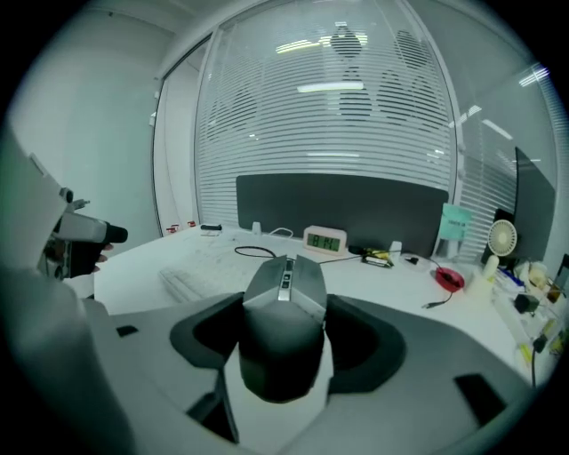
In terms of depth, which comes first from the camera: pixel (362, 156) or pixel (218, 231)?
pixel (362, 156)

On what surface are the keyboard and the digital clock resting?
A white desk.

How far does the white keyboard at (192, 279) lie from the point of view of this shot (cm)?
24.7

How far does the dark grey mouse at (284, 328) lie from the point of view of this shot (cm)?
7.8

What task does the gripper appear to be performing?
The gripper appears to be holding and moving a grey computer mouse.

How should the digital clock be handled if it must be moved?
It should be grasped gently by its sides and kept upright, without pressing on its display.

